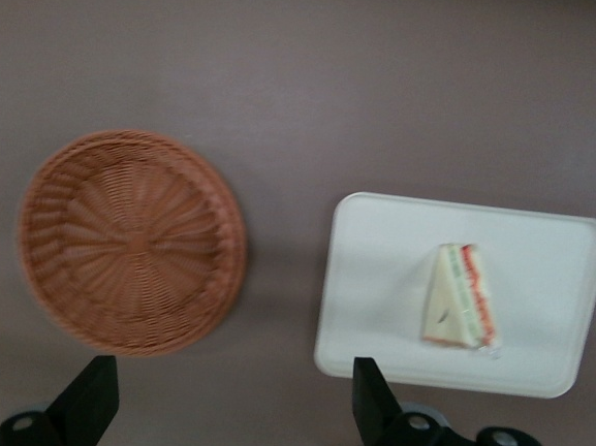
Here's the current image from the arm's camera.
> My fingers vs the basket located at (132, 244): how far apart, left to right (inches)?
6.8 left
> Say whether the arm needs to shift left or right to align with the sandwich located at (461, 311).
right
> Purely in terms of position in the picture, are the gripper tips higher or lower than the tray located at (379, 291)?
lower
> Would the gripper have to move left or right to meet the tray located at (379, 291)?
right
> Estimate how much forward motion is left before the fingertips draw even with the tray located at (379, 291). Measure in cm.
38.9
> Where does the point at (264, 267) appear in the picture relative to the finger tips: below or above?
above
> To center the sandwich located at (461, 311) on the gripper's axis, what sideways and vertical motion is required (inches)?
10.0 right and 3.9 down
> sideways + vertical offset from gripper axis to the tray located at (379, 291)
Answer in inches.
6.7 right and 3.8 down
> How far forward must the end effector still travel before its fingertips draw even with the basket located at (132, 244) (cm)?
38.8
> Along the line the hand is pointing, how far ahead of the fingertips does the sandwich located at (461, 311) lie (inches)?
12.5
